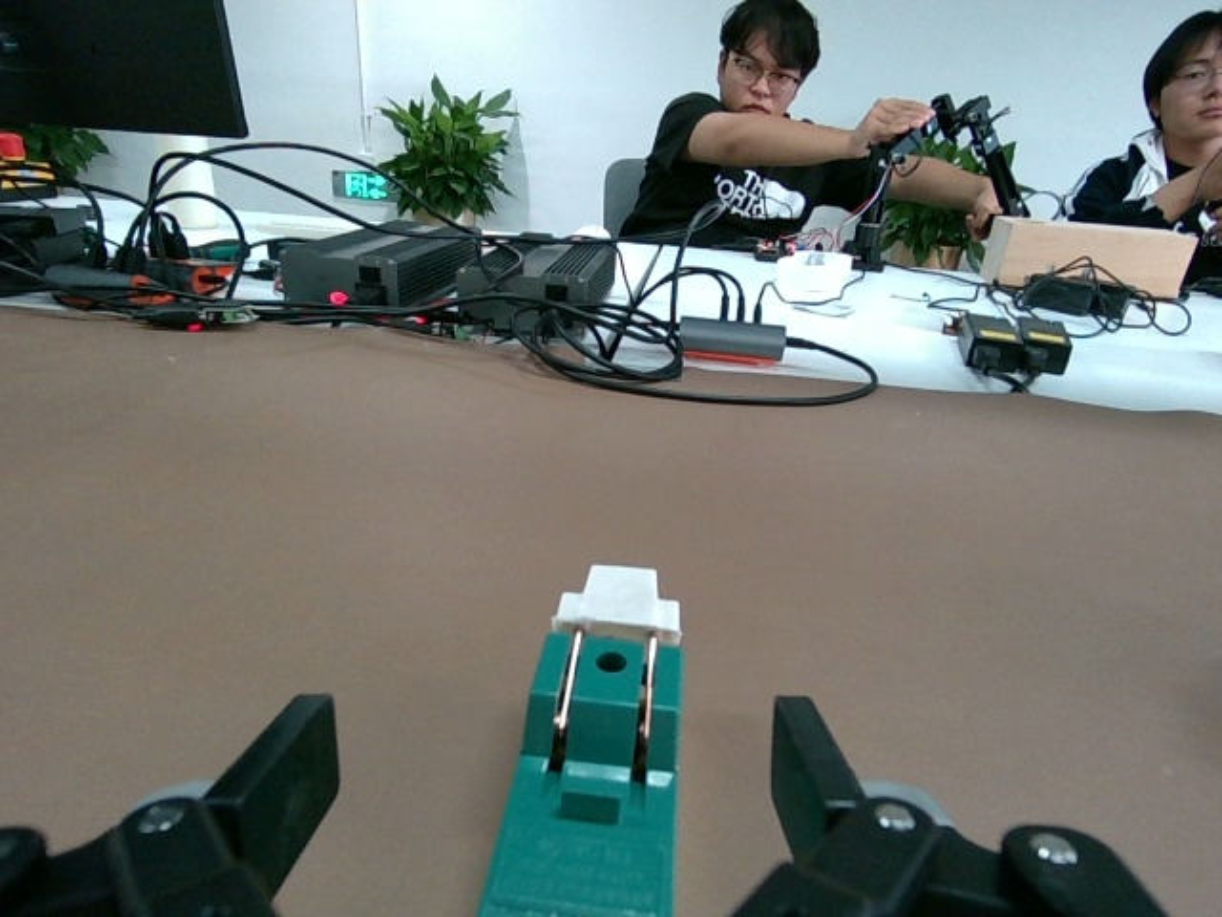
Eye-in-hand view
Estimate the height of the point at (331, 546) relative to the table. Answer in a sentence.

It's 0.000 metres up.

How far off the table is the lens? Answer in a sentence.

It's 0.188 metres up.

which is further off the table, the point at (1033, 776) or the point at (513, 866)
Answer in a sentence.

It's the point at (513, 866).

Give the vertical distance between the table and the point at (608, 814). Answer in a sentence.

It's 0.033 metres up.

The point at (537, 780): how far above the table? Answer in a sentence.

Its height is 0.031 metres.

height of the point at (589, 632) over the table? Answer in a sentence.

Its height is 0.045 metres.

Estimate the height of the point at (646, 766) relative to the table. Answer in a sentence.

Its height is 0.032 metres.

